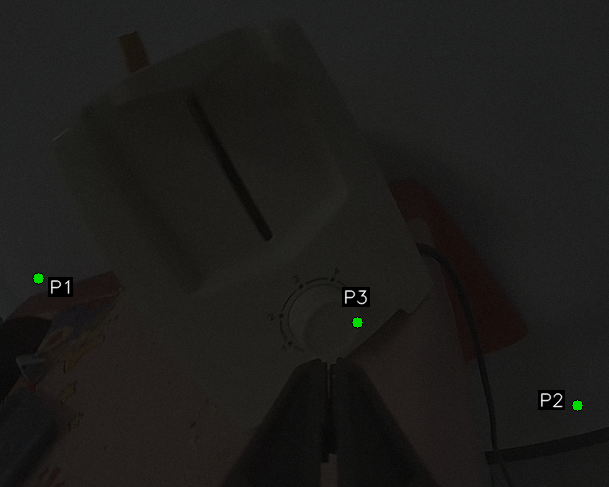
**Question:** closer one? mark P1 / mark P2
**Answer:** mark P2

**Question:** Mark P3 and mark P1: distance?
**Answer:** 1.047 m

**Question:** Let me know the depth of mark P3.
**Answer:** 0.141 m

